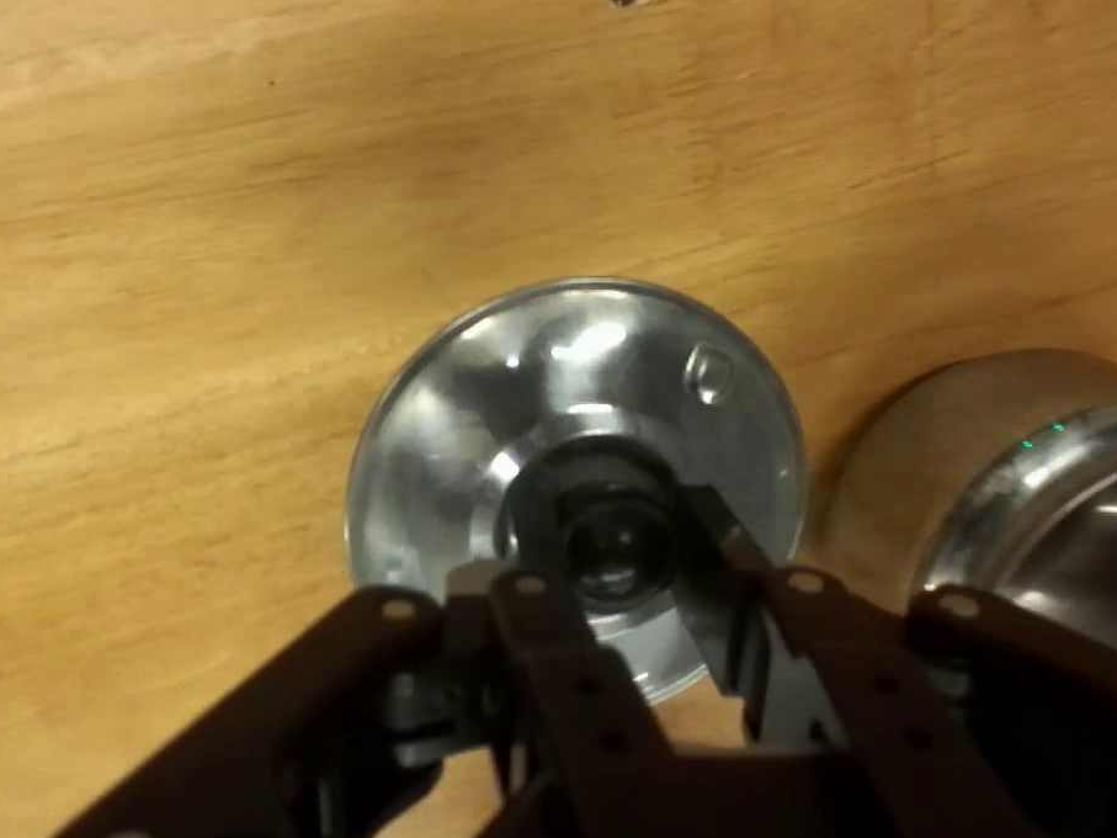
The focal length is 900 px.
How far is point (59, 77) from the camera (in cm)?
21.9
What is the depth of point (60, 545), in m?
0.264
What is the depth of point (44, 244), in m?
0.232
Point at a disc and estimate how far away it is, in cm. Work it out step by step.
Position in the image: (589, 357)
Opposite edges: (356, 454), (793, 406)
Apparent size = sqrt((793 - 356)^2 + (454 - 406)^2) = 440 px
Physical size ≈ 9.0 cm
Distance = focal length * physical size / apparent size = 900 * 9.0 / 440 = 18.4 cm
